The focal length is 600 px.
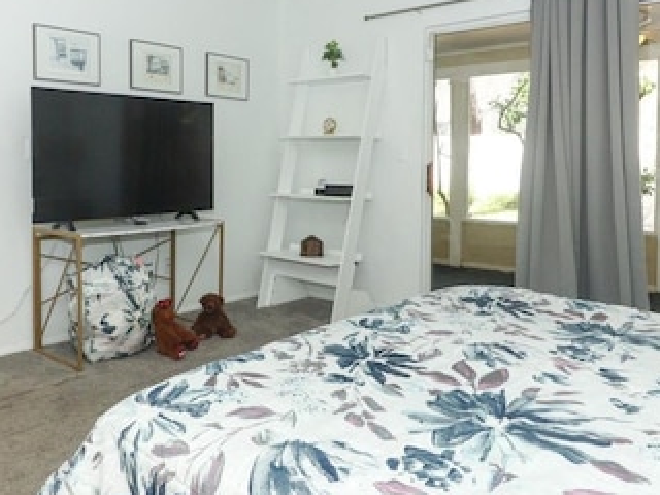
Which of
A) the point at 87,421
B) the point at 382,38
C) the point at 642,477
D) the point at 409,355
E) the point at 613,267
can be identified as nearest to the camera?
the point at 642,477

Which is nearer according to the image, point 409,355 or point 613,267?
point 409,355

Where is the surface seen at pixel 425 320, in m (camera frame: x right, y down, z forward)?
(0.30, 0.23, 2.02)

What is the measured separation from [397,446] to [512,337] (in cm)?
80

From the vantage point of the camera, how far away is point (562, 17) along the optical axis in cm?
327

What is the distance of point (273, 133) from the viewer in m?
4.69

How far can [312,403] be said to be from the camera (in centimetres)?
135

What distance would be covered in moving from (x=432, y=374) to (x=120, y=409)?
75 centimetres

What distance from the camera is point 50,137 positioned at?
9.97ft

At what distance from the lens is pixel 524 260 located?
139 inches

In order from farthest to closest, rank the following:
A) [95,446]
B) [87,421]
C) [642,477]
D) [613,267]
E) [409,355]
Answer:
[613,267] → [87,421] → [409,355] → [95,446] → [642,477]

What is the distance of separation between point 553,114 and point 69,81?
2780mm

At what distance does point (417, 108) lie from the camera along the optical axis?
4023 millimetres

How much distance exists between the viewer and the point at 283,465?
1099 mm

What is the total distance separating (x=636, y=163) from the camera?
10.4 feet

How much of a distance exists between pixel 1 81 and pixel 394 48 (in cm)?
250

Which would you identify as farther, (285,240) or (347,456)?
(285,240)

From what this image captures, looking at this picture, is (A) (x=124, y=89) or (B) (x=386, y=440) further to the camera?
(A) (x=124, y=89)

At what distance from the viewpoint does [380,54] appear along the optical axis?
13.3 feet

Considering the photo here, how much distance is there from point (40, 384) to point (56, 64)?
177cm

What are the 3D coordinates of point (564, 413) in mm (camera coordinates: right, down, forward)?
(481, 337, 1353)

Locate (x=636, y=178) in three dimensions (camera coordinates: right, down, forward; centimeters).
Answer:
(154, -37, 318)

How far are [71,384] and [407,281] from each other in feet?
7.34
